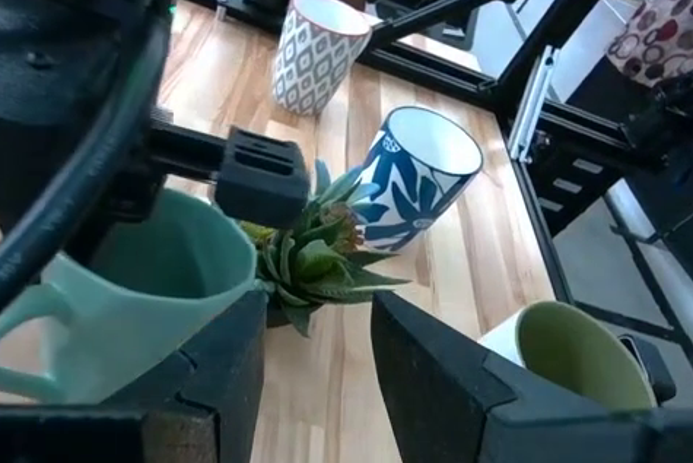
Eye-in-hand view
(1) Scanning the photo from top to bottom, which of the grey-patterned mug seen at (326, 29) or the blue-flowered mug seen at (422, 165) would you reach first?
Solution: The grey-patterned mug
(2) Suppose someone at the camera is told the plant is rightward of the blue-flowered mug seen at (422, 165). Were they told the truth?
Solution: No
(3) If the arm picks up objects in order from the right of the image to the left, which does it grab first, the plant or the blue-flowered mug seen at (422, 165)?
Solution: The blue-flowered mug
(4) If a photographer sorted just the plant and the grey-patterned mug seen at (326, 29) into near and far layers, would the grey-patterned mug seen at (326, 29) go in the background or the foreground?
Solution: The background
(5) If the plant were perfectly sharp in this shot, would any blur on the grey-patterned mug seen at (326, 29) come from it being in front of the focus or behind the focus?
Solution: Behind the focus
